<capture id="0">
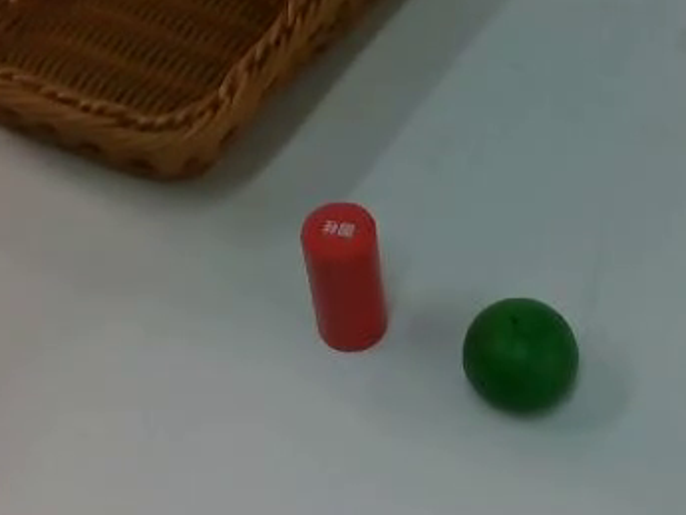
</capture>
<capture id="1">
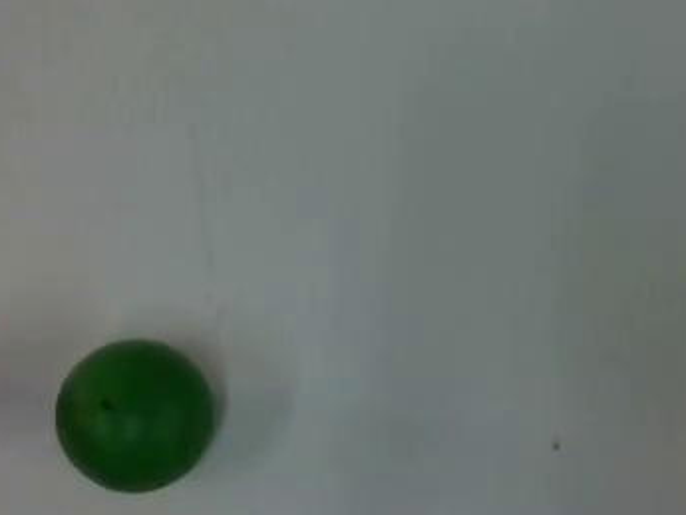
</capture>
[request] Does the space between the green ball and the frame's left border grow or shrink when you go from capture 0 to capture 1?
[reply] Shrink.
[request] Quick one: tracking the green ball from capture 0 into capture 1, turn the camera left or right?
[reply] Left.
